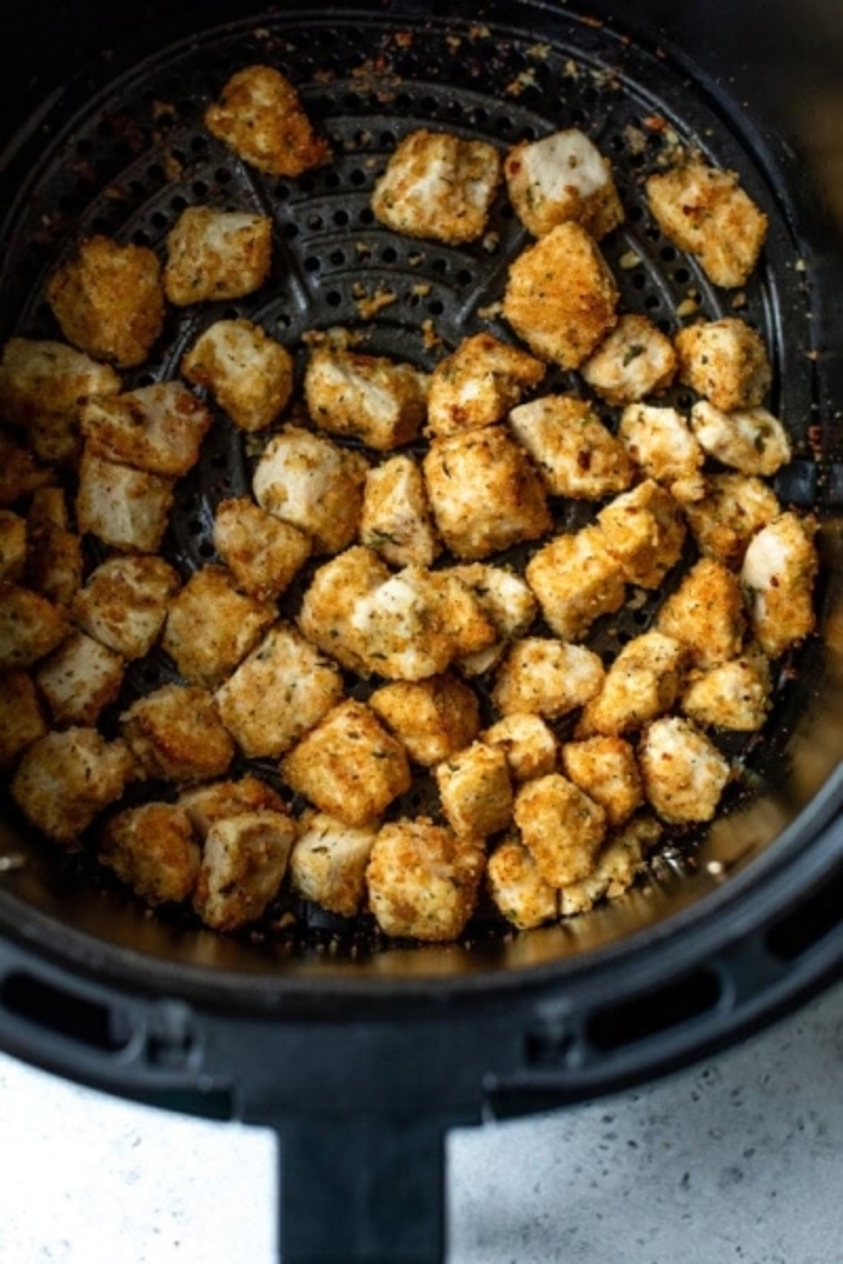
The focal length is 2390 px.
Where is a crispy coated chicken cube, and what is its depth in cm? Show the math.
Position in the image: (561, 295)
Opposite edges: (561, 224), (561, 367)
Apparent size = 367 - 224 = 143 px
Physical size ≈ 3.2 cm
Depth = focal length · physical size / apparent size = 2390 · 3.2 / 143 = 53.5 cm
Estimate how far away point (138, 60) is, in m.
0.549
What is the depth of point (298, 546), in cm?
53.3
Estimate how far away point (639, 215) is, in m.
0.554
